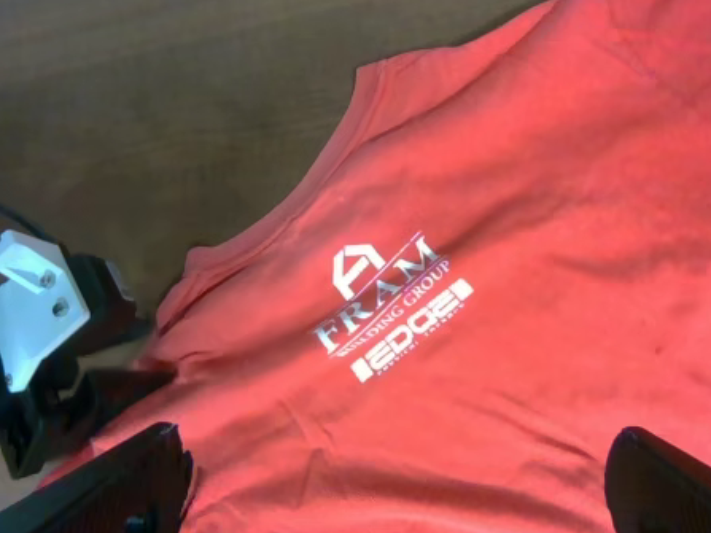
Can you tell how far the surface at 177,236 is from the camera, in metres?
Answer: 0.418 m
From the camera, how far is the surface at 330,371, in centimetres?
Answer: 36.5 cm
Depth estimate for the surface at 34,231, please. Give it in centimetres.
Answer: 42.6 cm
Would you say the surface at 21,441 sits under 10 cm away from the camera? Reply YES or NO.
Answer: NO
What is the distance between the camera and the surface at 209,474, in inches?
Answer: 15.1 in
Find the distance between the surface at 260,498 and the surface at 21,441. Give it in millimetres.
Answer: 151 mm
